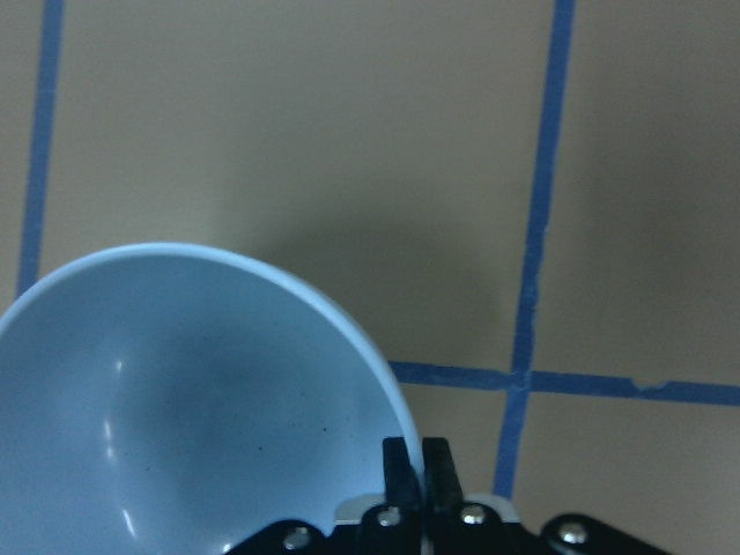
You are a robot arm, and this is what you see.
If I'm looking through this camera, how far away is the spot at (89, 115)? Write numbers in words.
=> twenty-five centimetres
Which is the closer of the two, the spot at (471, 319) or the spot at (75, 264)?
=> the spot at (75, 264)
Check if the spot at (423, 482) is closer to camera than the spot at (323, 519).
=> yes
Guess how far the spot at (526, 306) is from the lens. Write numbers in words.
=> twenty-five centimetres
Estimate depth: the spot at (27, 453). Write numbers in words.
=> seventeen centimetres
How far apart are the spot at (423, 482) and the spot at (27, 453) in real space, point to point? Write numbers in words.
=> thirteen centimetres
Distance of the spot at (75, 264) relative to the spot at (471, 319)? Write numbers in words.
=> seventeen centimetres
